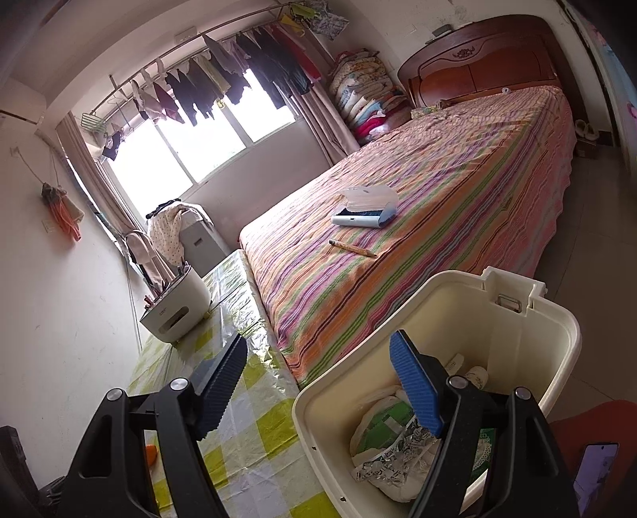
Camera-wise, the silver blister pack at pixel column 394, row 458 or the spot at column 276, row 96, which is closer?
The silver blister pack at pixel column 394, row 458.
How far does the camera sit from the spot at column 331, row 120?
2.42 m.
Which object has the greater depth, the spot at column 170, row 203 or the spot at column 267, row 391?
The spot at column 170, row 203.
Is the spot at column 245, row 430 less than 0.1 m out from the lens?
No.
